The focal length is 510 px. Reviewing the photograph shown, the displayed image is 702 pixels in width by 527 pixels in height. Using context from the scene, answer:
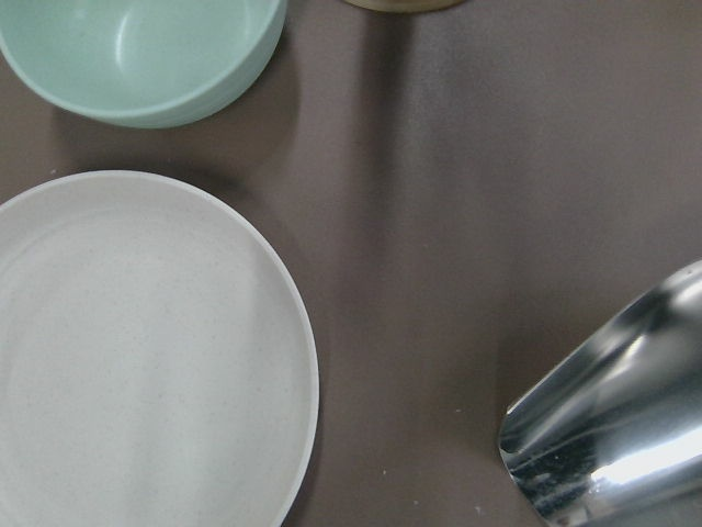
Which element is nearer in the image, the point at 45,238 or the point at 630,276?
the point at 630,276

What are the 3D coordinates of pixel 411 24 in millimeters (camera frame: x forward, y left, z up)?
(260, -31, 122)

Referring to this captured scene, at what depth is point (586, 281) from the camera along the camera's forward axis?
234mm

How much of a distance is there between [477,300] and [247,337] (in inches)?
4.38

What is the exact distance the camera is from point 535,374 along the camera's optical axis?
0.23 meters

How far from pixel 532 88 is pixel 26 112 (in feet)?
0.88

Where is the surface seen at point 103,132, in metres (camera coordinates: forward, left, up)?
(0.272, 0.133, 0.069)

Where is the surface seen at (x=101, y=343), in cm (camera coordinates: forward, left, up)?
(25.2, 12.5, -4.0)

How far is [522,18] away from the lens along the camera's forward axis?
25.5 centimetres

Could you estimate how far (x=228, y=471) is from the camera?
0.24m

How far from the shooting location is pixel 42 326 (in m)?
0.26

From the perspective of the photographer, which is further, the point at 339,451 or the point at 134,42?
the point at 134,42

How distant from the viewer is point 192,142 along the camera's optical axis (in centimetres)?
26.5

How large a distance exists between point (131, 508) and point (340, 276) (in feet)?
0.48

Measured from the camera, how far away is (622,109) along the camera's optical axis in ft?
0.80

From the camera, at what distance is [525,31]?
0.833ft

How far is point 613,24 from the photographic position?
0.818 feet

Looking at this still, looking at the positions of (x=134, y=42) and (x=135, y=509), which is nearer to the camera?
(x=135, y=509)

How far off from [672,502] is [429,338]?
0.377ft

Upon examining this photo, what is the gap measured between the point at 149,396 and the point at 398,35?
0.719 ft

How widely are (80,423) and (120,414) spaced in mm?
20
